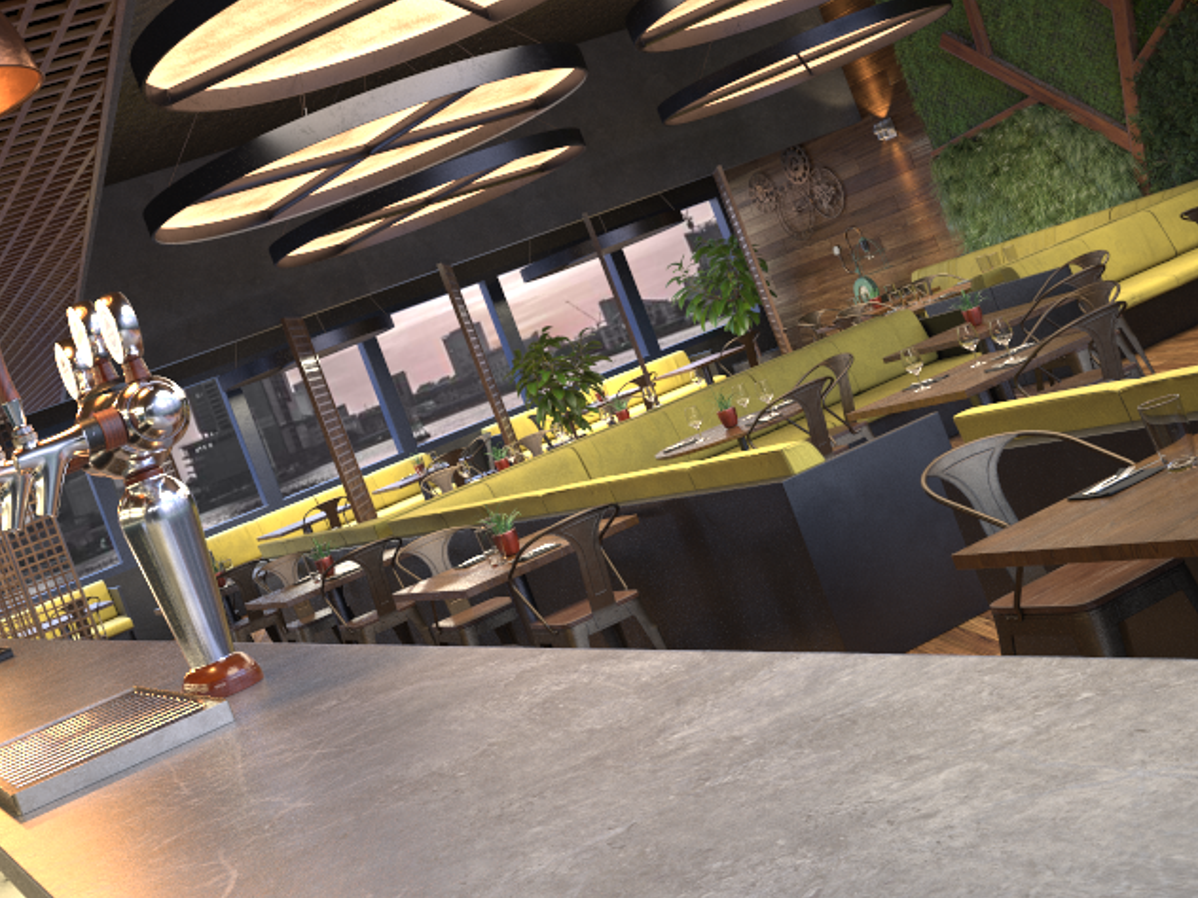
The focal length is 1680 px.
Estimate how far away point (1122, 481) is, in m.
4.260
